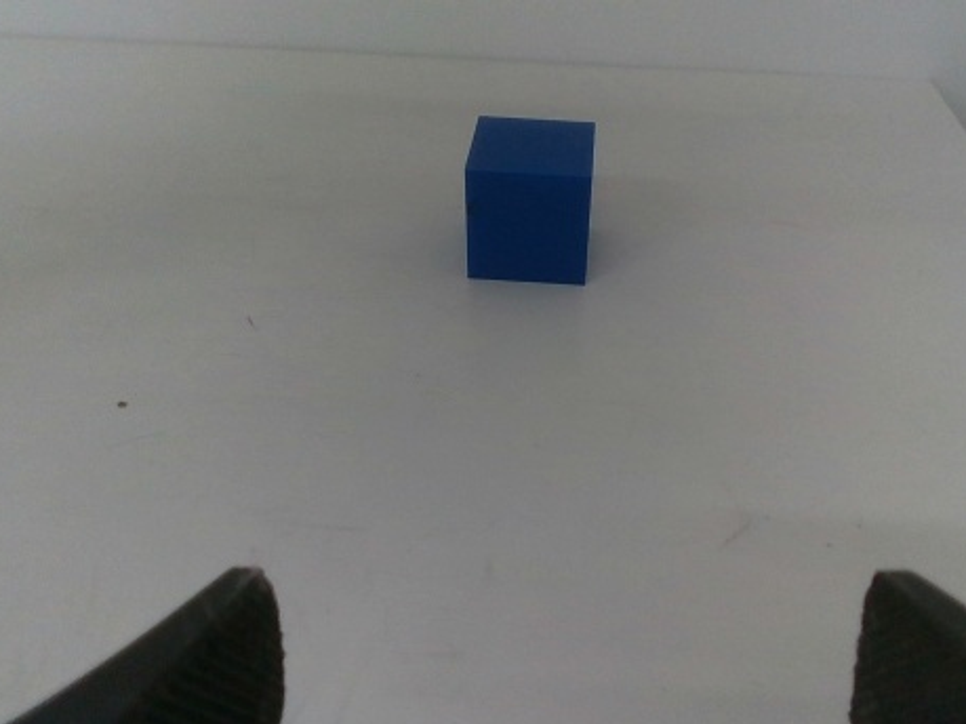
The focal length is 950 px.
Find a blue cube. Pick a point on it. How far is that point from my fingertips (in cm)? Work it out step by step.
Where the fingertips would meet: at (577, 630), depth ≈ 11.9 cm
Blue cube: at (533, 198), depth ≈ 38.4 cm
Ahead = object depth - fingertip depth = 38.4 - 11.9 = 26.5 cm
Right of the fingertips ≈ -0.3 cm
Down from the fingertips ≈ -10.3 cm
Distance = √(ahead² + right² + down²) = √(26.5² + (-0.3)² + (-10.3)²) = 28.4 cm
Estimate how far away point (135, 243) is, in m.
0.432
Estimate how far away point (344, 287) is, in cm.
41.2
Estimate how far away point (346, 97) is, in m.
0.570
